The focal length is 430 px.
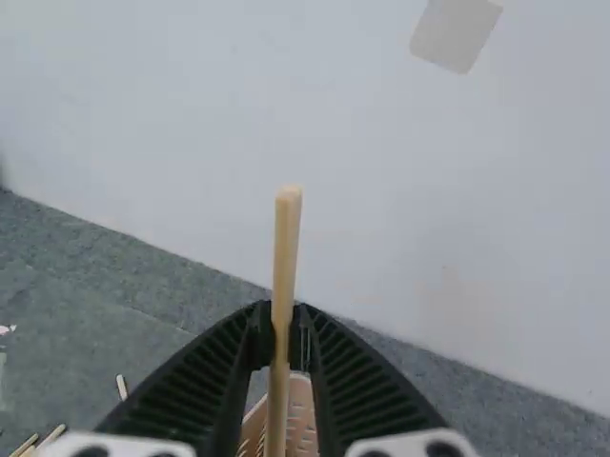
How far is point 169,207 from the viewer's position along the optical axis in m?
0.561

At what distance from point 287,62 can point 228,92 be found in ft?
0.246

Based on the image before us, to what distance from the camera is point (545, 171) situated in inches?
15.97

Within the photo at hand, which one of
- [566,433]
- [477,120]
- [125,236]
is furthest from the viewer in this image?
[125,236]

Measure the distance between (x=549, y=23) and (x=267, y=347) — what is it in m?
0.354

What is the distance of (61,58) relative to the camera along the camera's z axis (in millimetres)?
477

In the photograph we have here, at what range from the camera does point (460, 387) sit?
1.704 ft

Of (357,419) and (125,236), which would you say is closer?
(357,419)

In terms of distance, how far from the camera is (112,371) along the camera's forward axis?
17.07 inches

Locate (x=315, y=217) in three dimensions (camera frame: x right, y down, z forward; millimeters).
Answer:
(1, -14, 508)

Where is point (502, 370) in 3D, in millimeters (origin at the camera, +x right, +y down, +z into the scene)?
(246, 186, 565)

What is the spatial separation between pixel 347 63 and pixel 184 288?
32.9 cm

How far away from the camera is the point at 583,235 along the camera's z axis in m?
0.431

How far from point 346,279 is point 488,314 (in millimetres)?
176

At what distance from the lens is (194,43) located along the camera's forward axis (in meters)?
0.427

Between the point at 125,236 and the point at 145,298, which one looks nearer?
the point at 145,298

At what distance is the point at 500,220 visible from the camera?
0.446 meters

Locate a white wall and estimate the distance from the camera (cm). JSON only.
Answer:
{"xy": [191, 114], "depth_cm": 47.5}

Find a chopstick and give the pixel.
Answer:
[286,247]
